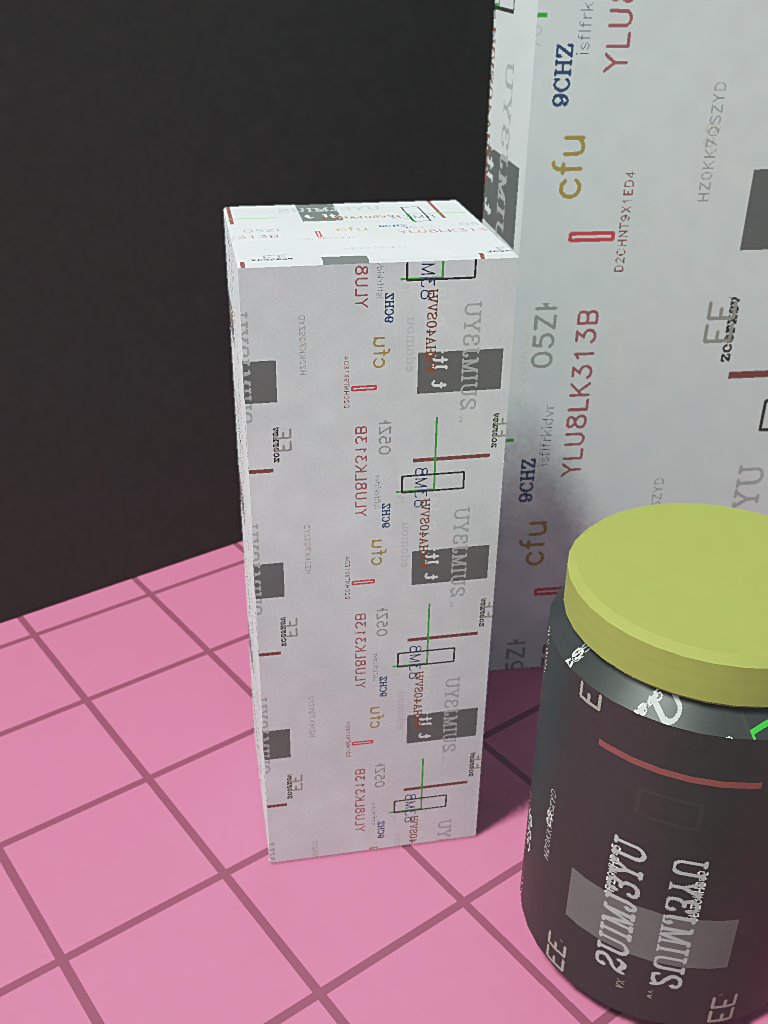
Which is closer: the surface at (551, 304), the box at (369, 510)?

Should be the box at (369, 510).

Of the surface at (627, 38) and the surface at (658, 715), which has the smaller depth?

Should be the surface at (658, 715).

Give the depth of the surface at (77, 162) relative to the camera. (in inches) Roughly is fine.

Depth: 16 in.

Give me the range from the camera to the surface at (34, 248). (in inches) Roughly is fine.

About 16 in.

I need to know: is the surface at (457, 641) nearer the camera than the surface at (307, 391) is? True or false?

false

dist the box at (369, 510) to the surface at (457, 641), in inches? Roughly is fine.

~2 in

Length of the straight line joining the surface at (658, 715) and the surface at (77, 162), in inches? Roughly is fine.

Roughly 12 in.

